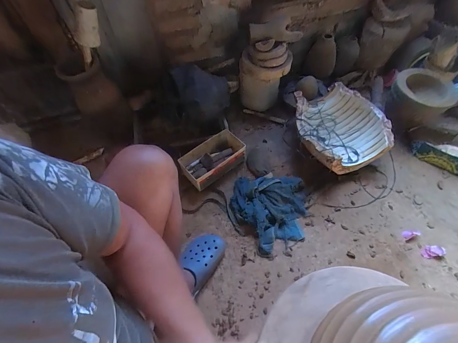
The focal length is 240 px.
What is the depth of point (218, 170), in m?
0.89
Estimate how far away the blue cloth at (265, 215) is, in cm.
83.6
